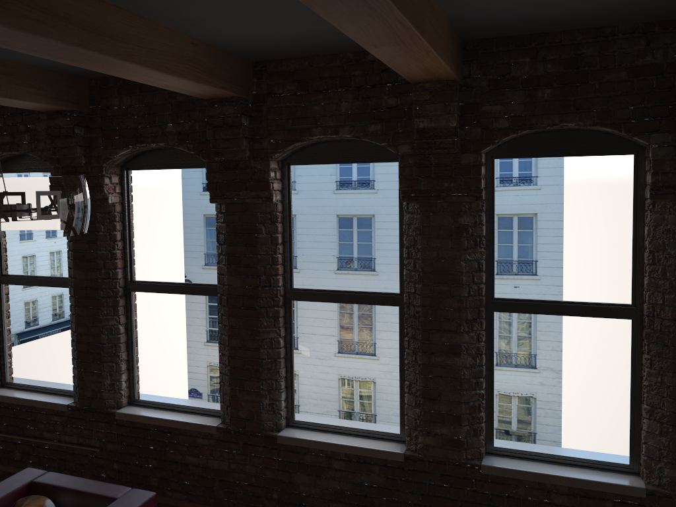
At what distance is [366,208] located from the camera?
13.7 ft

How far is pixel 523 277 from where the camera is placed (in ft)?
12.5

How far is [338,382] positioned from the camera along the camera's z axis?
169 inches

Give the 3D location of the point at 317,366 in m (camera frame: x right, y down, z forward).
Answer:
(-0.15, 1.04, 4.34)

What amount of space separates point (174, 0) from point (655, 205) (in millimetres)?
2866

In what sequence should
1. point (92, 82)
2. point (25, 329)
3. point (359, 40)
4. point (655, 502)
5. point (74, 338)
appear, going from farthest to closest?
point (25, 329)
point (74, 338)
point (92, 82)
point (655, 502)
point (359, 40)

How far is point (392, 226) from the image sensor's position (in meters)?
4.10

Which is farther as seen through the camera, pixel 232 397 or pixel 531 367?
pixel 232 397

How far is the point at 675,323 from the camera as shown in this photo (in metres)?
3.36

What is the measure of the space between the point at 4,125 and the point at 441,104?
12.3ft

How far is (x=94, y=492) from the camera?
3.69 m

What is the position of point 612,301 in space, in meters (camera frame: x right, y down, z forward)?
(1.71, 0.47, 3.65)

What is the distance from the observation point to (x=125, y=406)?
4.89 metres

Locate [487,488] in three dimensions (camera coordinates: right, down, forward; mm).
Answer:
(969, 1695, 3788)

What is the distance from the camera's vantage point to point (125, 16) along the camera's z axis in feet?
9.52

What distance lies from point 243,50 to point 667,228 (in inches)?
110

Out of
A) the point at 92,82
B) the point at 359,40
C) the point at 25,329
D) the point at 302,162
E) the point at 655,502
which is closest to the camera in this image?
the point at 359,40

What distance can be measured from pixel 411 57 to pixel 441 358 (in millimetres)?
1976

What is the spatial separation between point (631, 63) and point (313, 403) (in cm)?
309

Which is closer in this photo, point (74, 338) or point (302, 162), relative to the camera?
point (302, 162)

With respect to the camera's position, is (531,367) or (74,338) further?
(74,338)

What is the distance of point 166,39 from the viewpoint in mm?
3215

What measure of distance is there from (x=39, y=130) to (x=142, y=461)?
9.34 ft
